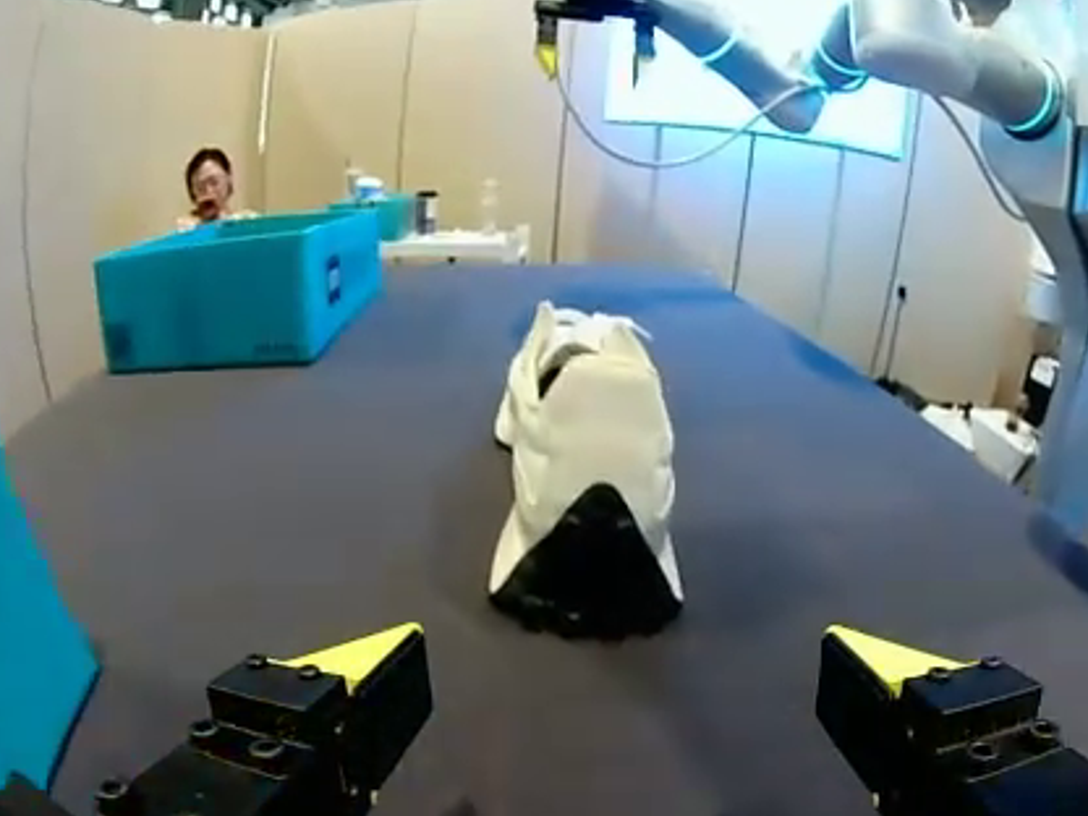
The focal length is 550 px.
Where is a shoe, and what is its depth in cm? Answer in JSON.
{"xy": [576, 453], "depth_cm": 21.2}
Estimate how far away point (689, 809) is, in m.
0.161
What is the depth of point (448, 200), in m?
2.292
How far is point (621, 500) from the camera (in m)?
0.210
